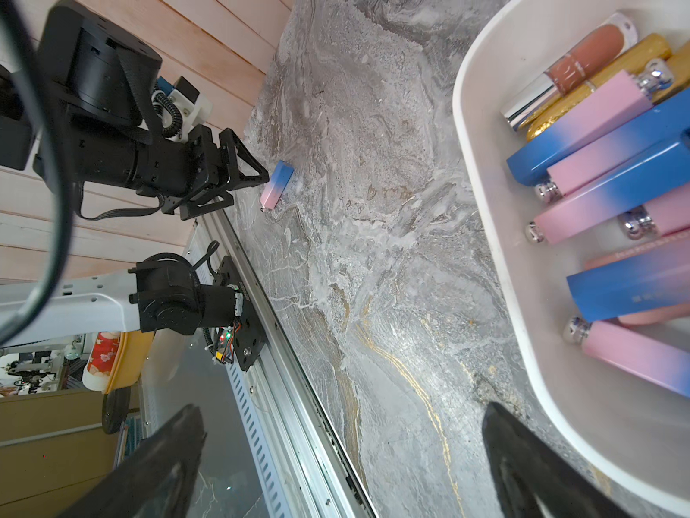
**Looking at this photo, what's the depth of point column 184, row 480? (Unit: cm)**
8.5

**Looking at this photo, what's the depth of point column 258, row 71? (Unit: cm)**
57.6

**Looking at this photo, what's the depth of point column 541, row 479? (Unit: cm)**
6.8

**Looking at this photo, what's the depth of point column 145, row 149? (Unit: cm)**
26.4

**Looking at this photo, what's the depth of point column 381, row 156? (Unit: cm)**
31.9

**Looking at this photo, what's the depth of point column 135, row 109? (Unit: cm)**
23.8

